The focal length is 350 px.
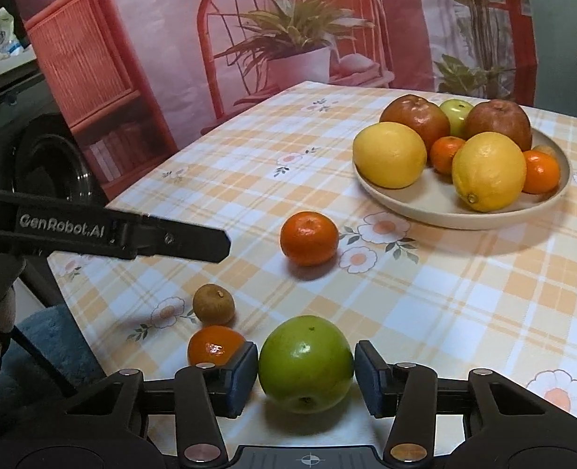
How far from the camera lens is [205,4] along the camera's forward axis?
594mm

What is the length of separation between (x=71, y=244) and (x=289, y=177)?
271 mm

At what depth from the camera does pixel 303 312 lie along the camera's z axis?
0.717 ft

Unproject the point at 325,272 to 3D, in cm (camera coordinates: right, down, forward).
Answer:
(2.6, 2.6, 24.2)

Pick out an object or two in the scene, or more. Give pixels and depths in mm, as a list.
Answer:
- small orange (214,346): 175 mm
- kiwi (213,302): 216 mm
- green apple (306,365): 124 mm

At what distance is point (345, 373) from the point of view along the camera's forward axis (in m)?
0.129

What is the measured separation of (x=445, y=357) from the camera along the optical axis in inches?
6.46

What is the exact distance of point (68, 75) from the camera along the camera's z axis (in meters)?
0.583

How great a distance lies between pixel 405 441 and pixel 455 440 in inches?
3.88

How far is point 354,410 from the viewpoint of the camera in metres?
0.157

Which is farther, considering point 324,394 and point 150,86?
point 150,86

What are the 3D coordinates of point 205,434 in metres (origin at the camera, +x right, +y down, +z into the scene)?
(-0.017, 0.040, 0.061)

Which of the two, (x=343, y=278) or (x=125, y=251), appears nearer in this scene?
(x=125, y=251)

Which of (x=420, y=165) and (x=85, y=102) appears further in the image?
(x=85, y=102)

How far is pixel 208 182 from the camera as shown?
416 mm

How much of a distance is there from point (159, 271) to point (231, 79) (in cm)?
54.7

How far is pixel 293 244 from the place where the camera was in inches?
9.22

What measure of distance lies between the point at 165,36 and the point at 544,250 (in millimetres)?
732
